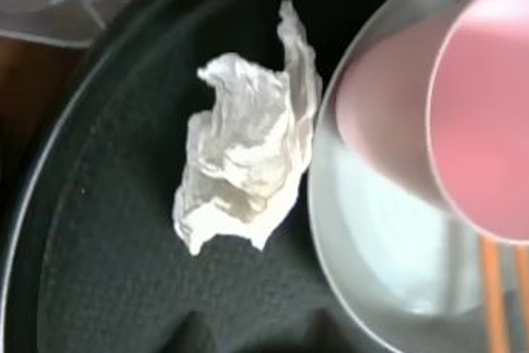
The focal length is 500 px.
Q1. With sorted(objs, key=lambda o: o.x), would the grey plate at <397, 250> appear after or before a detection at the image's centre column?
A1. after

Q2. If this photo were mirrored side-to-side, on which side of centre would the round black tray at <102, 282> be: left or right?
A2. right

